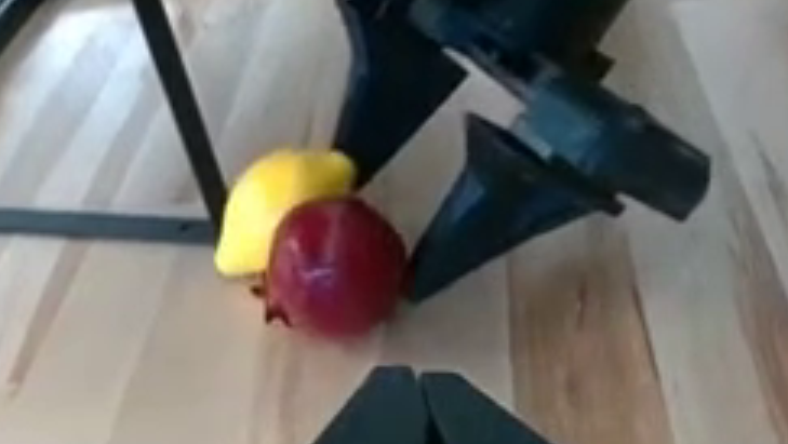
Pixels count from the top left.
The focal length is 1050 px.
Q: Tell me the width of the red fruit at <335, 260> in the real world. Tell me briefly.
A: 1.9 in, roughly.
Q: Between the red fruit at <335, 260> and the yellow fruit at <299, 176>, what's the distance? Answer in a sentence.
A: That's roughly 2.2 in.
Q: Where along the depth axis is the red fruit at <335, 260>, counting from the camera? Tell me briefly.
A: Approximately 14.1 in.
